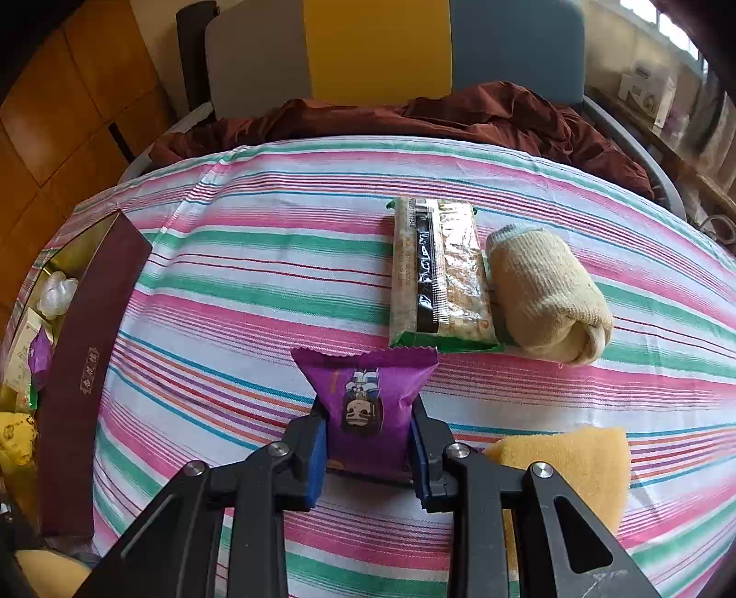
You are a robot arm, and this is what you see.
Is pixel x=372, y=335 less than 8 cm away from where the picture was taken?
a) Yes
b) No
b
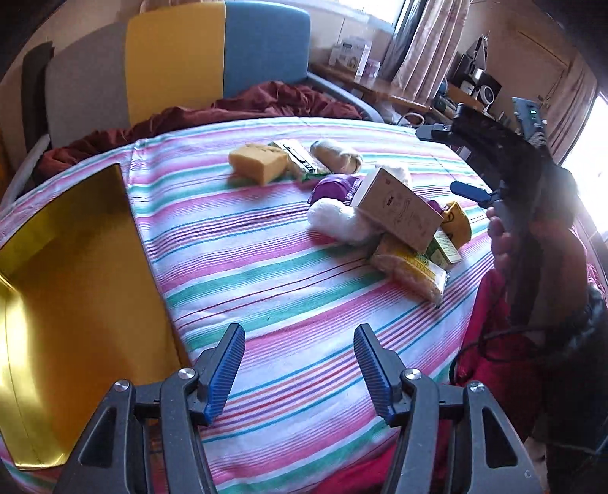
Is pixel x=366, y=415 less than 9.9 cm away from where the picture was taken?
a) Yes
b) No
b
